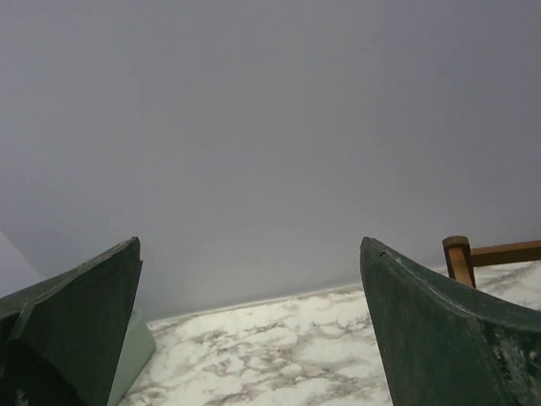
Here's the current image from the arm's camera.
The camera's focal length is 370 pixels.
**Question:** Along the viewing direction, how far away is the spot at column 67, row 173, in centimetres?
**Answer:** Maybe 81.5 centimetres.

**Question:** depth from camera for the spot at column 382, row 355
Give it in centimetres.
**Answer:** Around 12.1 centimetres.

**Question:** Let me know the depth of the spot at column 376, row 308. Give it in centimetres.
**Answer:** Somewhere near 13.0 centimetres.

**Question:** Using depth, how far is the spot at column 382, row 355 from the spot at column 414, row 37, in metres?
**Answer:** Best guess: 0.596 metres.

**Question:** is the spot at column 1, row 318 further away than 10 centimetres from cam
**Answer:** no

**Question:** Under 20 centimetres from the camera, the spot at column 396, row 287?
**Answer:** yes

